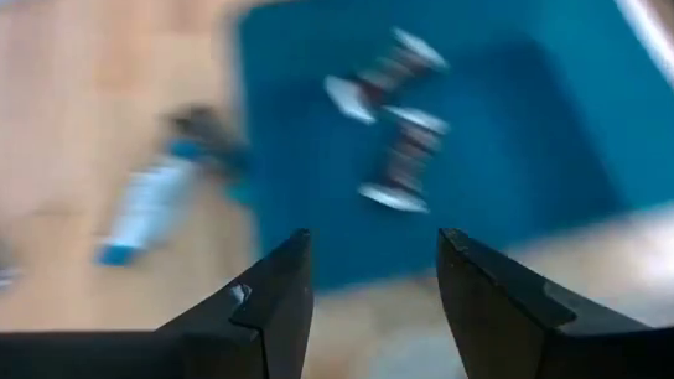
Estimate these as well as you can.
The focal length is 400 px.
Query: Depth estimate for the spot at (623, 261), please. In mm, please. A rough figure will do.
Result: approximately 254 millimeters
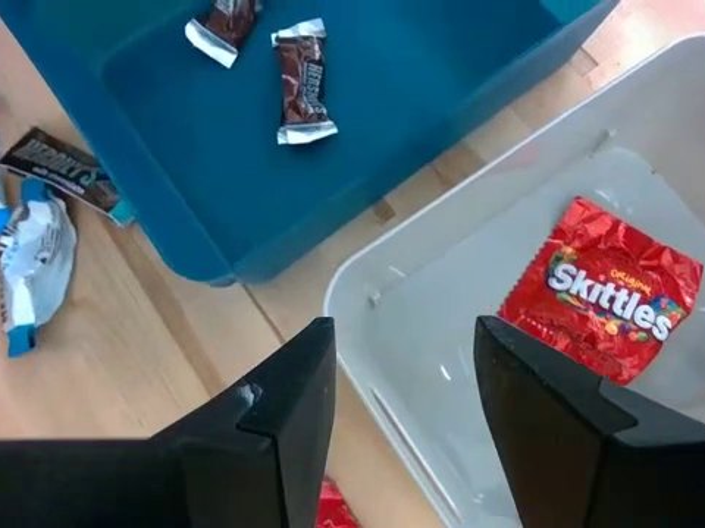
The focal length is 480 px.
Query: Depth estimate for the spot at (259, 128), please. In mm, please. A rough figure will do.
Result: approximately 269 millimeters
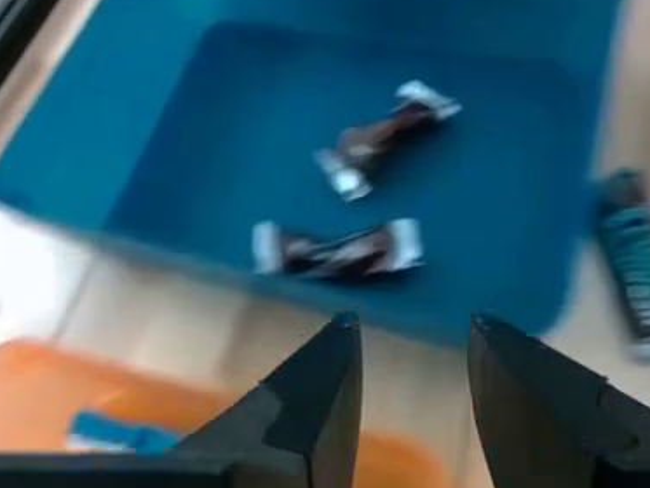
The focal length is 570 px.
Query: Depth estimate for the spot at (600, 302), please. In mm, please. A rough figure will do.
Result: approximately 240 millimeters
